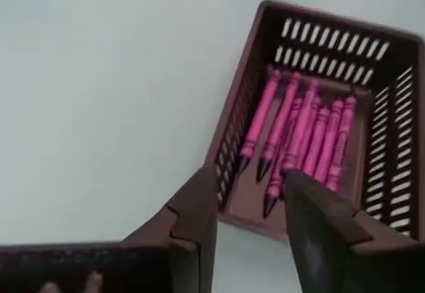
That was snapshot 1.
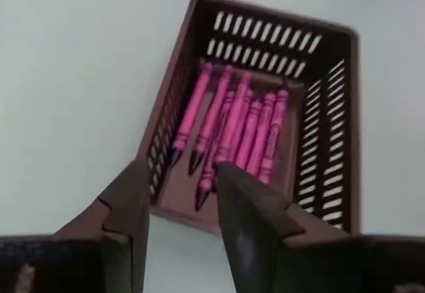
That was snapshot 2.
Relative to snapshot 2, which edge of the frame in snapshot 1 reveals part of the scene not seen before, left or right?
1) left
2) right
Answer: 1
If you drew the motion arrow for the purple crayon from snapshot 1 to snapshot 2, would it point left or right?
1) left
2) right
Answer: 1
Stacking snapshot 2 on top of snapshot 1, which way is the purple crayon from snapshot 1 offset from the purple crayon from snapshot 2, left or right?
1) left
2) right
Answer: 2
